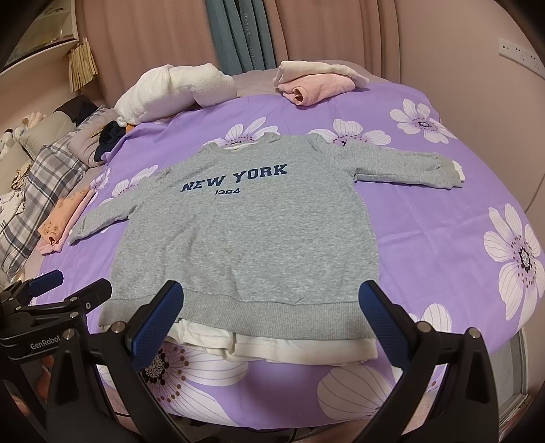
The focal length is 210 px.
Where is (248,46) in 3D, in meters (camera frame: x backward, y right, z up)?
(-0.991, -0.160, 1.141)

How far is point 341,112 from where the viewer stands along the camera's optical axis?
525mm

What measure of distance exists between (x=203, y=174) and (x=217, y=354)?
1.227ft

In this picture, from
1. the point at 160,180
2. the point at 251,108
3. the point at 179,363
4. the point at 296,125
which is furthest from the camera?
the point at 251,108

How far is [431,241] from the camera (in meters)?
0.234

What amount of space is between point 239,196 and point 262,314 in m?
0.216

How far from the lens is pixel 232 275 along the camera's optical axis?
0.250 meters

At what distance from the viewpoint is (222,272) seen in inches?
10.05

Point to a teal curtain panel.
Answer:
(241, 34)

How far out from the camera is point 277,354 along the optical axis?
174 millimetres

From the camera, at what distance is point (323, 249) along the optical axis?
0.840 ft

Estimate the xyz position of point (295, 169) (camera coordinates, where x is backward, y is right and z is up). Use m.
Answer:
(-0.389, 0.042, 0.101)

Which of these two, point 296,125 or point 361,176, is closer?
point 361,176

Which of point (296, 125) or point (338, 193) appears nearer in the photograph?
point (338, 193)

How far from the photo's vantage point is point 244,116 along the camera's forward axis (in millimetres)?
598

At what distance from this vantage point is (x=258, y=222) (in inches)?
12.25

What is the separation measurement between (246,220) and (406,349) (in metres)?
0.281

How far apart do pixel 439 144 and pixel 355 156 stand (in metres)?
0.283

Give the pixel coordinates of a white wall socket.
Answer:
(519, 54)
